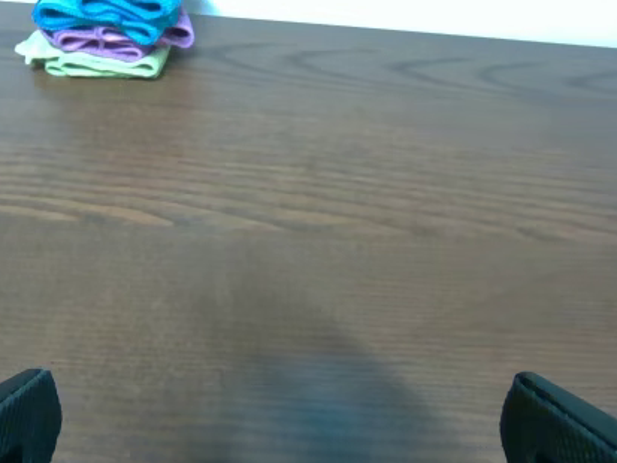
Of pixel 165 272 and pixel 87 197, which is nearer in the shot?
pixel 165 272

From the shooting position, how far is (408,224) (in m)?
0.342

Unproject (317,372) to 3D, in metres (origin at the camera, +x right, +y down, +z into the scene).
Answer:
(0.004, 0.073, 0.253)

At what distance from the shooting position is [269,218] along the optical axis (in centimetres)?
32.8

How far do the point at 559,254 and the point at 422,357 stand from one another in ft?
0.462

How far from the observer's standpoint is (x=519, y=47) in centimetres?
59.2

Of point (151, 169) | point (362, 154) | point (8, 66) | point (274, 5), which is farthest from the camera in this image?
point (274, 5)

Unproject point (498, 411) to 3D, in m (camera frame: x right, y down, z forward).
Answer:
(0.095, 0.091, 0.252)

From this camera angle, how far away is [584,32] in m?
0.634

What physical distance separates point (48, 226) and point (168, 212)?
75 millimetres

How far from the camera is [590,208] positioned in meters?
0.382

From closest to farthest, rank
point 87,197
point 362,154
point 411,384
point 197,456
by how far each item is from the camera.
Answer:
point 197,456 → point 411,384 → point 87,197 → point 362,154

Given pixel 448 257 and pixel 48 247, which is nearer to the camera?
pixel 48 247

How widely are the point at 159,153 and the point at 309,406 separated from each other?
0.730 ft

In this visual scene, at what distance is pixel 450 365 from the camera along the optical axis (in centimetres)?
26.7

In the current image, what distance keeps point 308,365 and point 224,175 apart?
0.527 feet

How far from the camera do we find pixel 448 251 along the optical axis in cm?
32.8

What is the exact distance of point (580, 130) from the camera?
46.4 centimetres

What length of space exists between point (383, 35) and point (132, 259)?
1.388ft

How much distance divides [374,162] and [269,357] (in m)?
0.195

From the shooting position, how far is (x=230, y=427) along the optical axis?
0.226 m

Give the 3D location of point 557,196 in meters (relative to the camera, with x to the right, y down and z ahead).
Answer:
(0.192, -0.027, 0.387)

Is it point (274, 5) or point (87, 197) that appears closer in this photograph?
point (87, 197)
